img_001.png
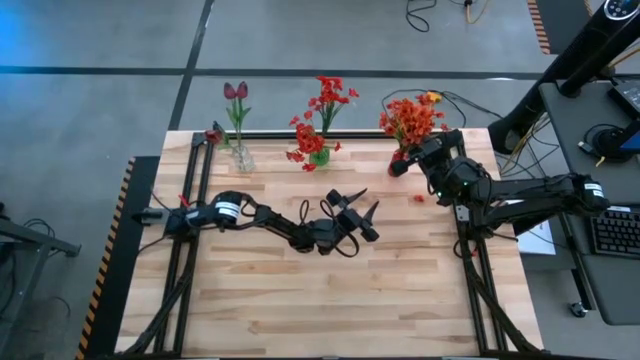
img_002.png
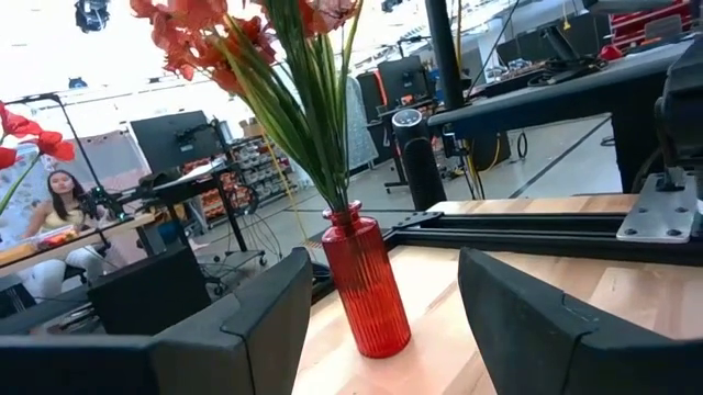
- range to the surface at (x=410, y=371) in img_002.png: 11.0 inches
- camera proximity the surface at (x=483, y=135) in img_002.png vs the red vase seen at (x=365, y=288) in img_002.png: the red vase seen at (x=365, y=288) in img_002.png
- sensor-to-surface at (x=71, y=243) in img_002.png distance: 86.9 inches
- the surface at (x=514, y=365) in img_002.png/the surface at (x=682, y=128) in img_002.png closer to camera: the surface at (x=514, y=365) in img_002.png
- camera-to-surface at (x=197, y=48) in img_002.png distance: 9.1 inches
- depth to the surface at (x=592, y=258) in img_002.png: 13.8 inches
